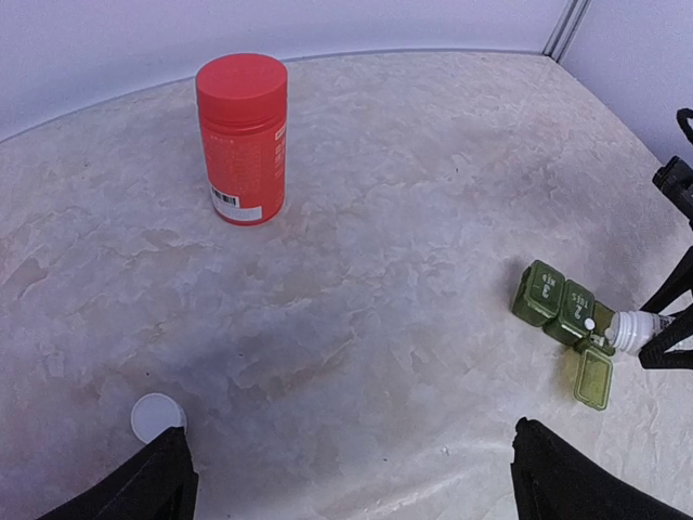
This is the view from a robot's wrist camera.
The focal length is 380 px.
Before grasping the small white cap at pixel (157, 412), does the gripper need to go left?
yes
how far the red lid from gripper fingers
0.174 meters
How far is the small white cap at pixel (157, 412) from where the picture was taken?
0.175 meters
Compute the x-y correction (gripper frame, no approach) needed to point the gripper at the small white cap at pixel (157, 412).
left 0.102 meters, down 0.062 meters
